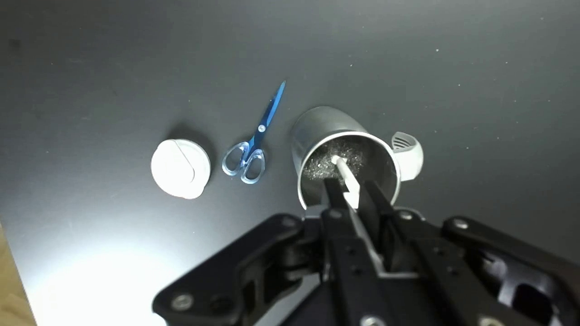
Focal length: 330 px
Does the round white lid surpass 0.2 meters in width? Write 1 for yes and 0 for no. Answer: 0
Depth to the round white lid, please. Answer: approximately 0.491 meters
